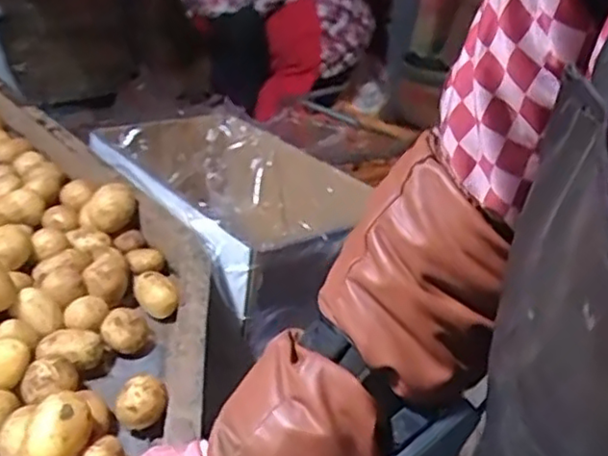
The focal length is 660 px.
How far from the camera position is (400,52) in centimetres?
250.0

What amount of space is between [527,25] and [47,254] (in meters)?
0.55

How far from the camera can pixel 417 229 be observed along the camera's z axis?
390mm

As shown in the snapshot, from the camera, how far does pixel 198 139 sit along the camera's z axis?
1085mm

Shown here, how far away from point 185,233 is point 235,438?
35.5 centimetres

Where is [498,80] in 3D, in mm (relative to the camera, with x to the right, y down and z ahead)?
(95, -72, 327)

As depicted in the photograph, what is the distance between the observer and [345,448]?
0.39 m

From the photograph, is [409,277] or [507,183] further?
[409,277]

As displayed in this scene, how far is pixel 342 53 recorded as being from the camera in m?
2.15

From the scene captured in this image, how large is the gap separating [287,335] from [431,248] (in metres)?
0.12

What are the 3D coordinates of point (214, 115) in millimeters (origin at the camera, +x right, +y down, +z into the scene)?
(-153, -190, 1112)

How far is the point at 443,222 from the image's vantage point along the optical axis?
38.7 cm

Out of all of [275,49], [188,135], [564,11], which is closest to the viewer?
[564,11]

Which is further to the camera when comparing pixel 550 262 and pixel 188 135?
pixel 188 135

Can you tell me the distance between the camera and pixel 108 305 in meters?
0.65

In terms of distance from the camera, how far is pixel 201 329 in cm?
59.4

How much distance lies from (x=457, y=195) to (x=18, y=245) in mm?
481

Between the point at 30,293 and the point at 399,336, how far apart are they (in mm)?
383

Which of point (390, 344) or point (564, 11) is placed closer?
point (564, 11)

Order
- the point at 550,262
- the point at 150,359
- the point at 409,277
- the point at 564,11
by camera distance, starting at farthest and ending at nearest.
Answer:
the point at 150,359 > the point at 409,277 > the point at 564,11 > the point at 550,262

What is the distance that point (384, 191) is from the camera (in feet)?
1.38

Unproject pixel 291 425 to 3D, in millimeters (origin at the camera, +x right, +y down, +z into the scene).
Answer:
(-8, 119, 395)

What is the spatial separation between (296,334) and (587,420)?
0.27 meters
